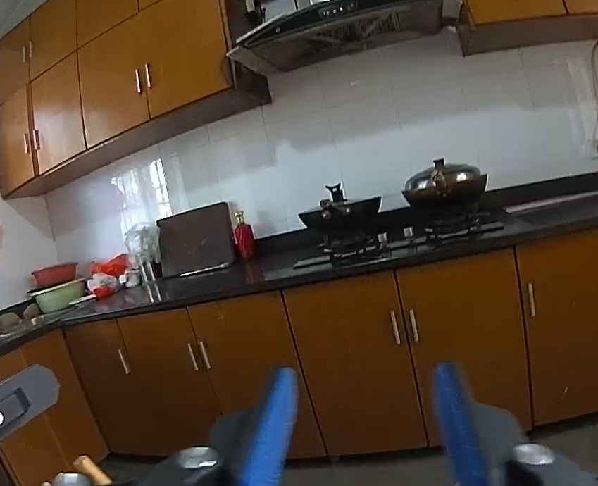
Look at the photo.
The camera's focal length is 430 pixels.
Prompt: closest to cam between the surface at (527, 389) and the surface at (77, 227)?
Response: The surface at (527, 389).

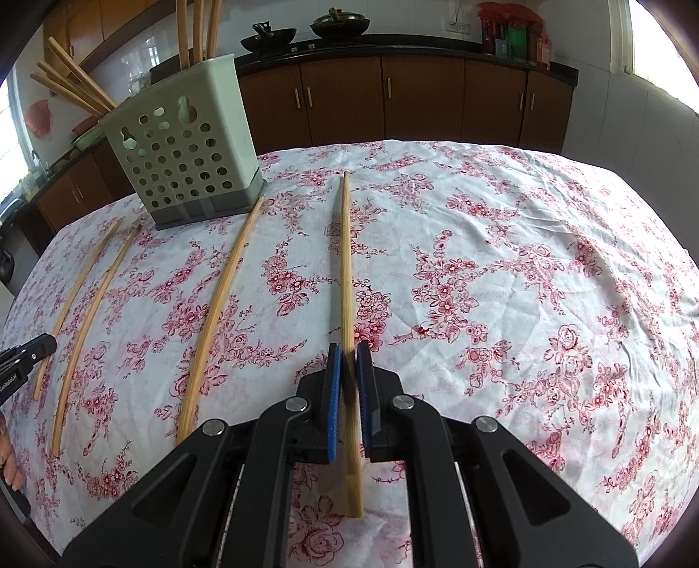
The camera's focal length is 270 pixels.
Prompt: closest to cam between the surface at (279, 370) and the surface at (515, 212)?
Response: The surface at (279, 370).

